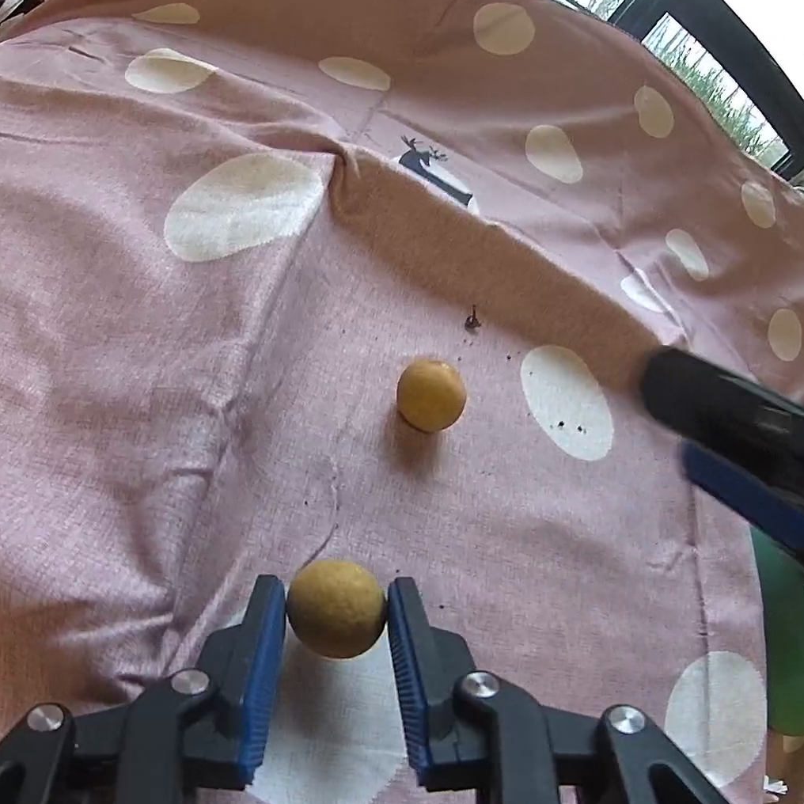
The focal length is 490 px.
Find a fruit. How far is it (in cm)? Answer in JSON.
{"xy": [333, 597], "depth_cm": 11.6}
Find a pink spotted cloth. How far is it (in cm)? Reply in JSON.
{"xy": [56, 365], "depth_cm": 13.9}
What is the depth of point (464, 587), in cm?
16.3
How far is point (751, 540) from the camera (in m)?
0.20
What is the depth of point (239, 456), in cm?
13.7
